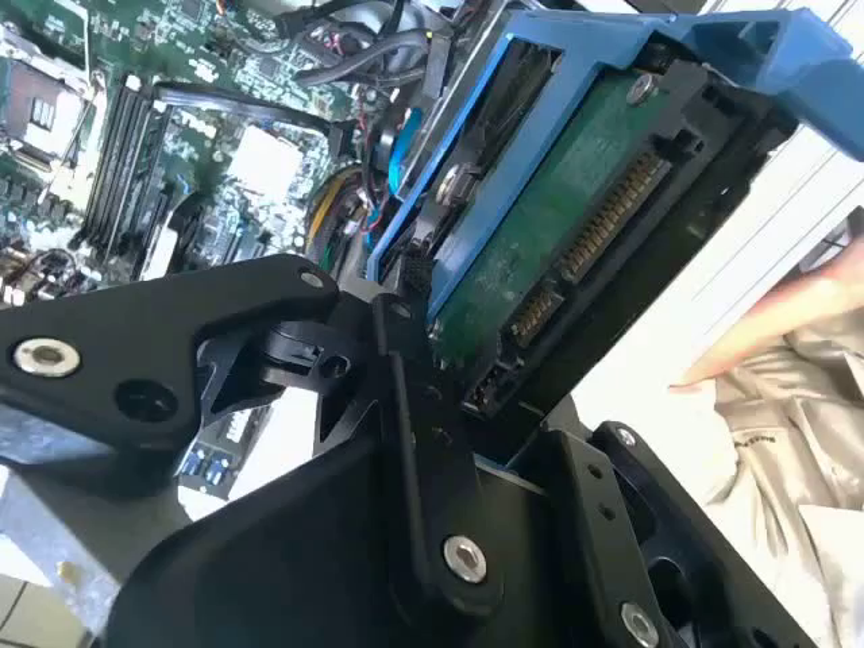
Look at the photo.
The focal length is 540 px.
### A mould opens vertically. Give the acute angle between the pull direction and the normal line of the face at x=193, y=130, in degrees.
Approx. 3 degrees

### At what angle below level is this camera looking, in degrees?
Approx. 56 degrees

